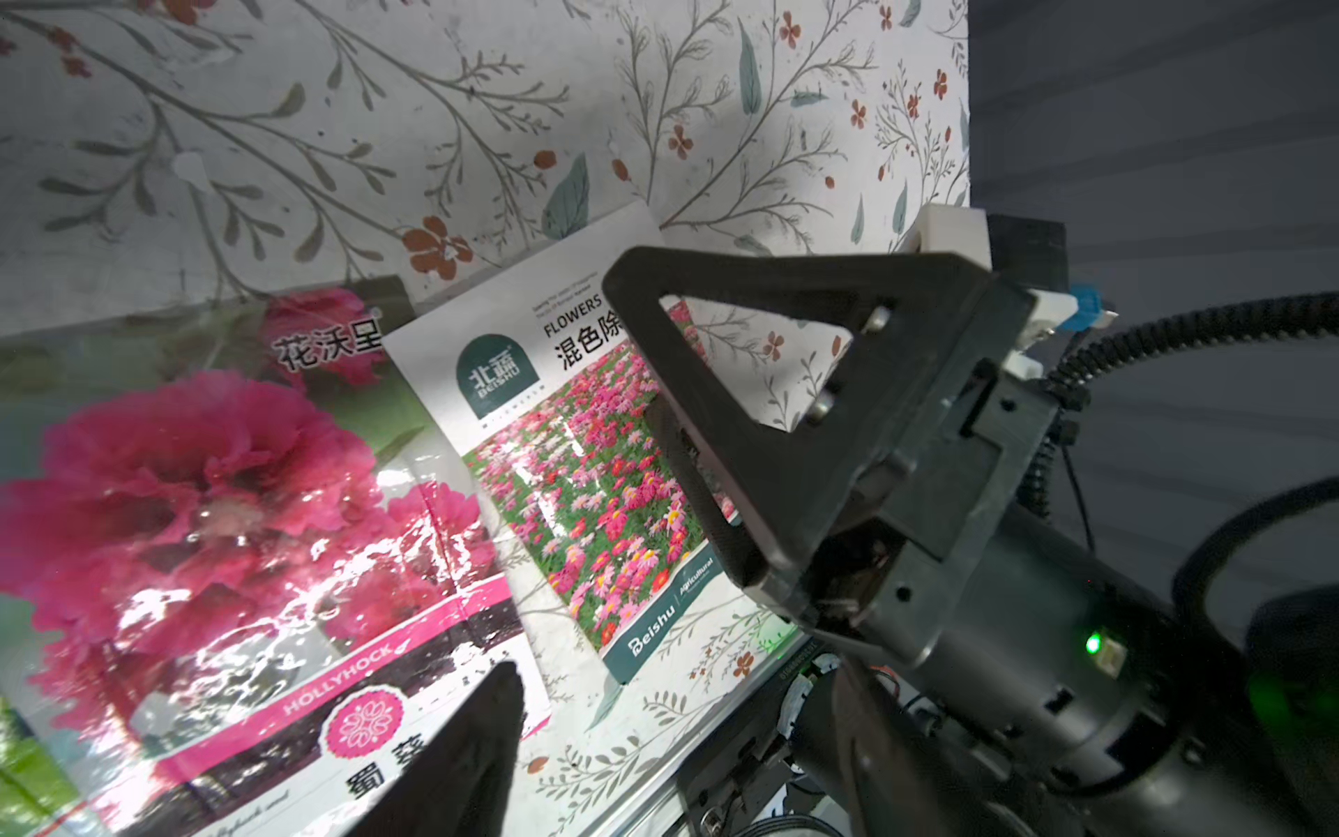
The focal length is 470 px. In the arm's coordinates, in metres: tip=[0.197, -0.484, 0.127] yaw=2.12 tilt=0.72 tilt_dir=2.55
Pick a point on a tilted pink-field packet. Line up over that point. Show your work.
Tilted pink-field packet: at (579, 471)
Where the gripper would land: (494, 518)
Error right in the image ≈ 0.034 m
Error up in the image ≈ 0.011 m
Image right, in the arm's axes = (cos(yaw), sin(yaw)) = (cos(2.12), sin(2.12)) = (-0.522, 0.853)
Image up, in the arm's axes = (-sin(yaw), cos(yaw)) = (-0.853, -0.522)
Move = error right * image right + error up * image up = 0.034 * (-0.522, 0.853) + 0.011 * (-0.853, -0.522) = (-0.027, 0.023) m
Target = tip + move = (0.197, -0.484) + (-0.027, 0.023) = (0.170, -0.461) m
Length of the move = sqrt((-0.027)^2 + 0.023^2) = 0.035 m
Lined up already (within 0.02 m)? 0.035 >= 0.02, so no
